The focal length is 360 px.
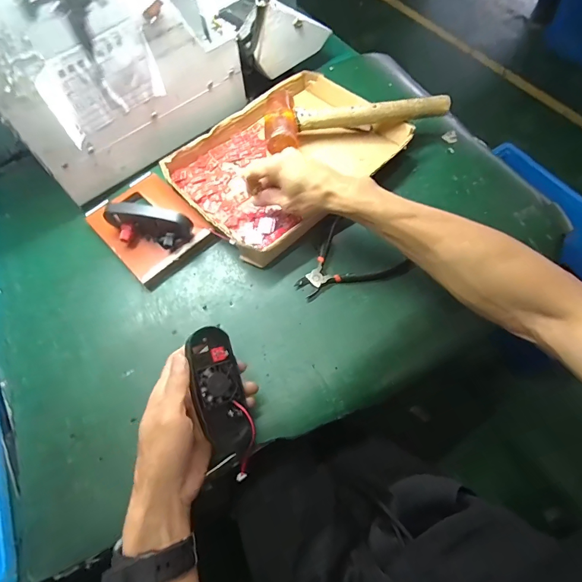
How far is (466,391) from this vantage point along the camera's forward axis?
1.992 ft

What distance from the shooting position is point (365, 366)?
42.1 centimetres

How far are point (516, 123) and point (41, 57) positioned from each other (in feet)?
6.066

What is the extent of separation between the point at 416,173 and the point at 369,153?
7.7 cm

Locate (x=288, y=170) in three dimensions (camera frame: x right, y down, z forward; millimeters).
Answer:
(-2, -139, 409)

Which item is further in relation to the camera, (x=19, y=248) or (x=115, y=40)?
(x=19, y=248)

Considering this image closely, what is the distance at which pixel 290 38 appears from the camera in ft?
1.905

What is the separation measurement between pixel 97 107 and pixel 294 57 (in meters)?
0.337

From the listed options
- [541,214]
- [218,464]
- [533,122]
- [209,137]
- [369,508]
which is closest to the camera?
[218,464]

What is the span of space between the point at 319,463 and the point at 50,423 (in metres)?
0.325

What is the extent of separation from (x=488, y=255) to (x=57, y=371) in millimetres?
500

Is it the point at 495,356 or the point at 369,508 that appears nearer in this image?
the point at 369,508

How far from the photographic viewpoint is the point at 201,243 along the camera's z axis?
1.621 ft

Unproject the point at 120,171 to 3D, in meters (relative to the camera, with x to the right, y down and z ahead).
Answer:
(-0.251, -0.176, 0.525)

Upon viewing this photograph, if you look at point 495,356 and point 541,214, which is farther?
point 495,356

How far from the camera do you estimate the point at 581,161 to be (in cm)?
163.6

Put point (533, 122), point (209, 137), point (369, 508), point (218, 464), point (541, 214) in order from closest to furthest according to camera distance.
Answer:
point (218, 464) → point (369, 508) → point (541, 214) → point (209, 137) → point (533, 122)

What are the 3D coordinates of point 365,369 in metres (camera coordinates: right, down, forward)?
(0.088, 0.092, 0.420)

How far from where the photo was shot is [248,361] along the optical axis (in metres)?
0.431

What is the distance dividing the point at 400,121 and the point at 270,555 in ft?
2.036

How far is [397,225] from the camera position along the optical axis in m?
0.378

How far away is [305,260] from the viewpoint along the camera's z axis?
0.482 metres

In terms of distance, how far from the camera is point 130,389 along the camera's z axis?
1.388 feet
